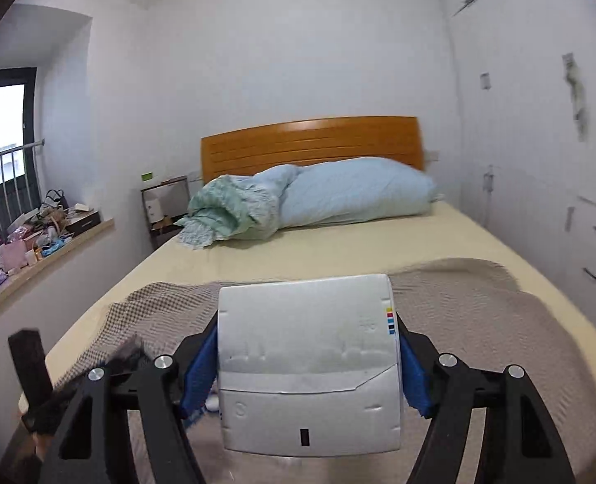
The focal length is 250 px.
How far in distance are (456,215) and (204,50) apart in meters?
2.264

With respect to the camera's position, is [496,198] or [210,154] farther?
[210,154]

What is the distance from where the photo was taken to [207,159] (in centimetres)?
189.6

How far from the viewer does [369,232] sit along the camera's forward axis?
1.155 metres

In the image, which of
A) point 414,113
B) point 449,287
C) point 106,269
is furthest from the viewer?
point 414,113

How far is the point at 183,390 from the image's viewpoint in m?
0.067

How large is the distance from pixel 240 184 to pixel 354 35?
5.160 ft

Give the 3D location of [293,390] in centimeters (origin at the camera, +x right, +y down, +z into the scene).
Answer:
(-0.2, 5.7, 8.6)

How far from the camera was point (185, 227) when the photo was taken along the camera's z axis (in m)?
1.314

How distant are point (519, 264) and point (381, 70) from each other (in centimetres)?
170.6

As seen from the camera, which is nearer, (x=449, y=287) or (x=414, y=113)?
(x=449, y=287)

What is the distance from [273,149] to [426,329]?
65.58 inches

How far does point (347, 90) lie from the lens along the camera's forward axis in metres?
1.676

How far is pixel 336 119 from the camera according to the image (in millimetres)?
1736

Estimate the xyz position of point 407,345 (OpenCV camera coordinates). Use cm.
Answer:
(4.3, 4.1, 8.8)

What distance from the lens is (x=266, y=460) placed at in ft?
0.952

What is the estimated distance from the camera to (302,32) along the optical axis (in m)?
1.517
